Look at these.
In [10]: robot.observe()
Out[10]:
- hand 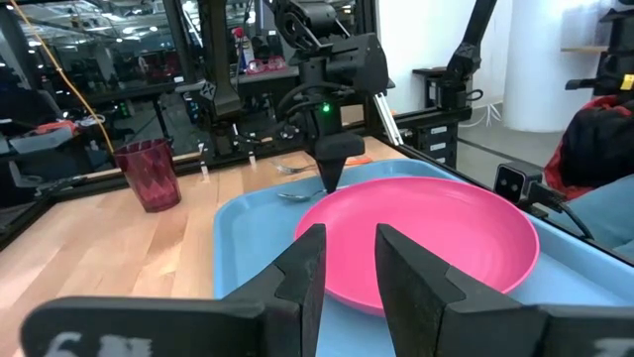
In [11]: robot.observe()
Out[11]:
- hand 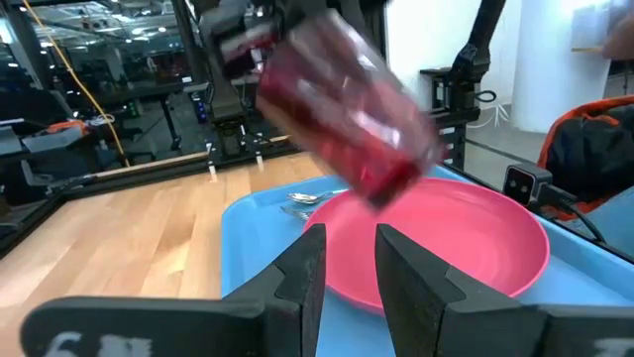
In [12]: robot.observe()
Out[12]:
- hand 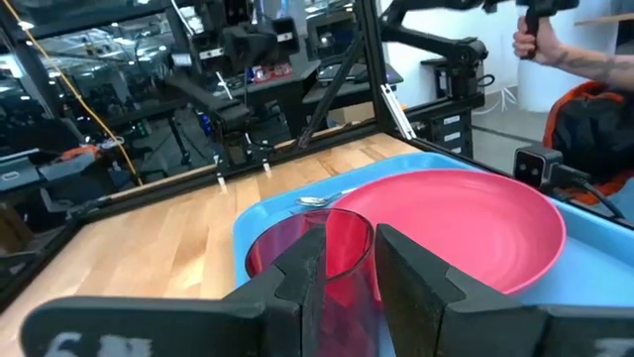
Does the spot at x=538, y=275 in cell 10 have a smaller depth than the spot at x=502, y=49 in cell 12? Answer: yep
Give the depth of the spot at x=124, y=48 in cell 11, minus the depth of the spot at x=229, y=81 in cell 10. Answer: 271.4 cm
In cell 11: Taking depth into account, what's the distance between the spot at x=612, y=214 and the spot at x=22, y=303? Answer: 70.4 cm
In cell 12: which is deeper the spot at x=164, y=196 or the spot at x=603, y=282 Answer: the spot at x=164, y=196
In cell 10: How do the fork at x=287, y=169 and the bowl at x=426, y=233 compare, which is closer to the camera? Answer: the bowl
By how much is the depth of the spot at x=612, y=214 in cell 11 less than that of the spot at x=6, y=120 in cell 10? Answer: 141.3 cm
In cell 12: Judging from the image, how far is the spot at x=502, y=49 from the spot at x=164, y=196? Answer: 369.5 cm
